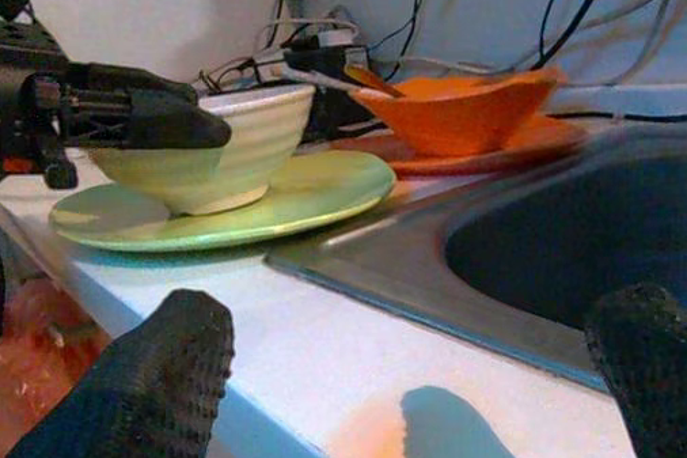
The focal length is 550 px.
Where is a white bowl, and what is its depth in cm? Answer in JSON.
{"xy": [197, 182], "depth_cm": 30.4}
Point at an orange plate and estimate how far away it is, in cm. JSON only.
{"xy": [538, 132], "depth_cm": 45.9}
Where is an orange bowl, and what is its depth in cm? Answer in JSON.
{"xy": [451, 116], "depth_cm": 42.0}
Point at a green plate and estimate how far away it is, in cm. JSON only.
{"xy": [321, 189], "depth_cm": 35.9}
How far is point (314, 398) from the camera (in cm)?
16.4
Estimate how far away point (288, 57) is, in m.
0.78
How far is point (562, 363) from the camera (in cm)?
16.1
